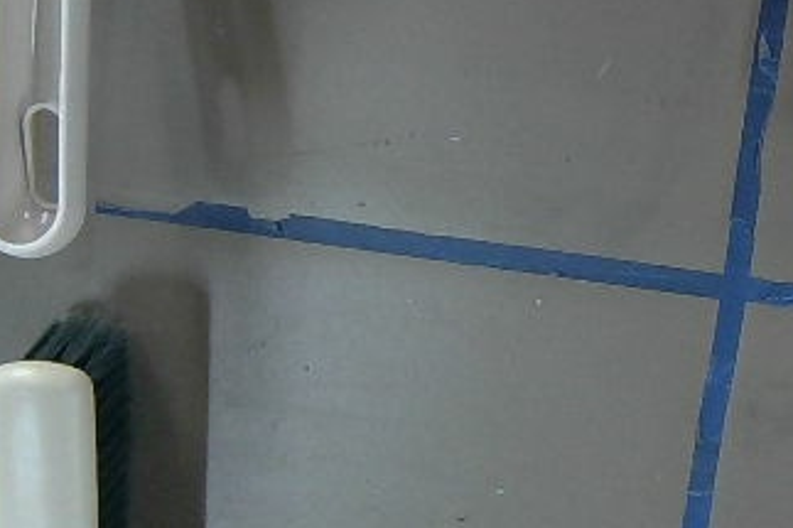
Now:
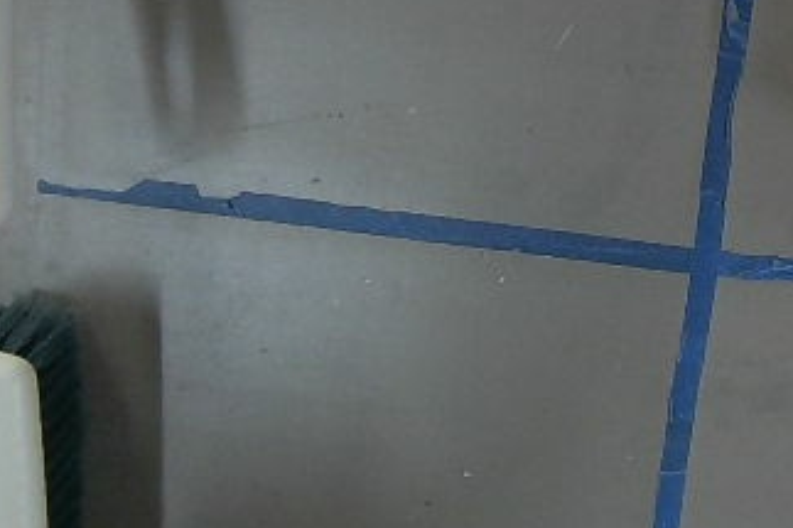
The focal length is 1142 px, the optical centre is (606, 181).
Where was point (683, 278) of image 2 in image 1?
[713, 303]
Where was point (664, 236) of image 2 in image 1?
[695, 263]
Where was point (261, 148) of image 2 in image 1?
[310, 173]
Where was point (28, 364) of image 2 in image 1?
[85, 376]
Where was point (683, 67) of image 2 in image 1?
[716, 100]
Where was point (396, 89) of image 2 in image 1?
[441, 118]
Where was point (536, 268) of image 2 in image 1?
[571, 292]
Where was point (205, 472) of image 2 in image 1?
[247, 486]
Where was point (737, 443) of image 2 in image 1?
[763, 465]
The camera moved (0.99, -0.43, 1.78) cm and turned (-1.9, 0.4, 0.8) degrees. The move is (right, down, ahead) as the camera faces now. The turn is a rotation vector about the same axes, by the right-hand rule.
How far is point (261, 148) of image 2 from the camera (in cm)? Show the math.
Same point in image 1: (310, 173)
Lens distortion: small
Without the rotation = (310, 173) rotated by (1.9, -0.4, -0.8) degrees = (301, 139)
Disparity in x = 301 - 261 = 40 px
Pixels from centre = 301 - 606 = -305 px
Depth = (focal length × move right - pixels from centre × move ahead) / disparity = (1142 × 0.99 - (-305) × 1.78) / 40 = (1130.58 - (-542.9)) / 40 = 1673.48 / 40 = 41.8 cm
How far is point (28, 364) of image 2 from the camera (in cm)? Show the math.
Same point in image 1: (85, 376)
Lens distortion: small
Without the rotation = (85, 376) rotated by (1.9, -0.4, -0.8) degrees = (81, 345)
Disparity in x = 81 - 28 = 53 px
Pixels from centre = 81 - 606 = -525 px
Depth = (focal length × move right - pixels from centre × move ahead) / disparity = (1142 × 0.99 - (-525) × 1.78) / 53 = (1130.58 - (-934.5)) / 53 = 2065.08 / 53 = 39.0 cm
